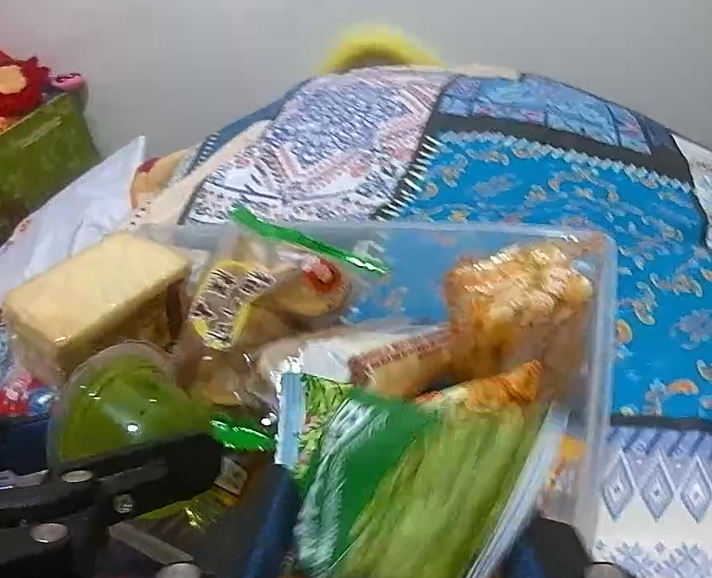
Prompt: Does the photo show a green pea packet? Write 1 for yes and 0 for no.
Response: 1

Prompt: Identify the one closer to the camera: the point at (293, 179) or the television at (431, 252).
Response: can't see any television

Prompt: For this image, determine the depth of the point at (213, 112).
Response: 142.6 cm

